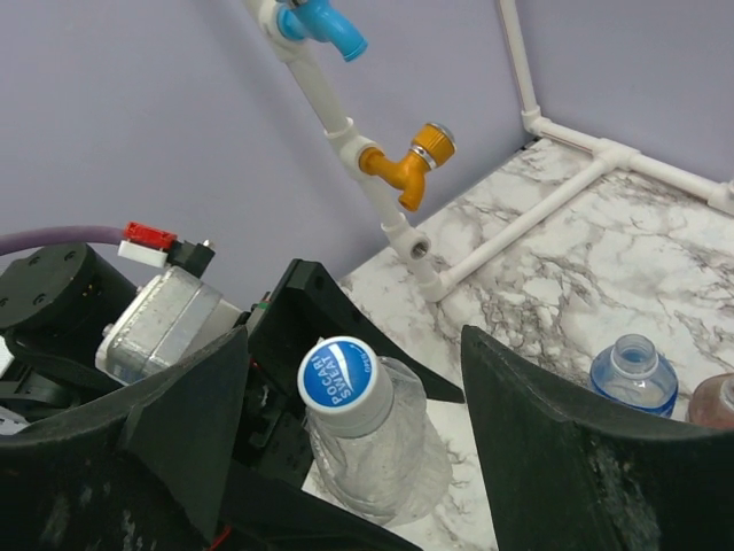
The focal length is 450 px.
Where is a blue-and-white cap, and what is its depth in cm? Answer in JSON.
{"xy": [345, 385], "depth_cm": 15.2}
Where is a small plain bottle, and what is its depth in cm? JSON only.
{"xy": [381, 458], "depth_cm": 17.7}
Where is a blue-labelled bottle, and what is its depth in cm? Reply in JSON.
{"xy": [631, 373], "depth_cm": 33.0}
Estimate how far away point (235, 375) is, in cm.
13.6
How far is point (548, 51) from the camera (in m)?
0.717
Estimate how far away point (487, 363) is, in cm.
11.2
